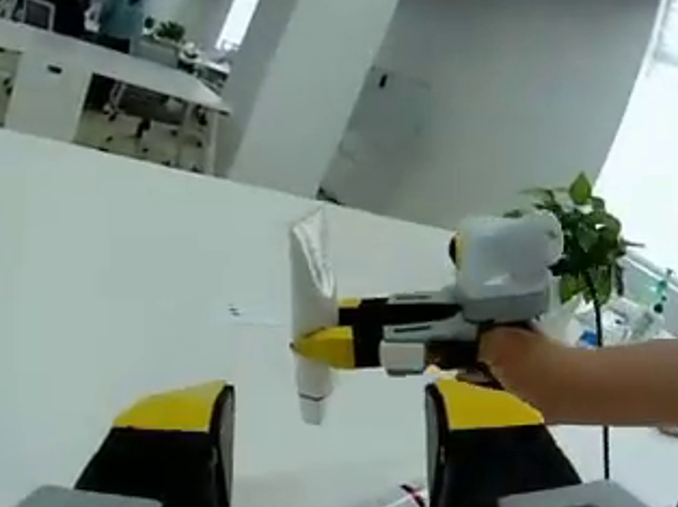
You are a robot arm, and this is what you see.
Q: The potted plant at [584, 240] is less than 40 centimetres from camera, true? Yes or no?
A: no
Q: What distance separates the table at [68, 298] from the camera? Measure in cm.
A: That's 47.3 centimetres.
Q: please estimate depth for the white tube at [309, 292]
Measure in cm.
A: Roughly 32.7 centimetres from the viewpoint.
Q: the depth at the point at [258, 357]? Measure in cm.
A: The depth is 55.3 centimetres.
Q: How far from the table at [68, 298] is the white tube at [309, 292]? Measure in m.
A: The distance is about 0.333 metres.
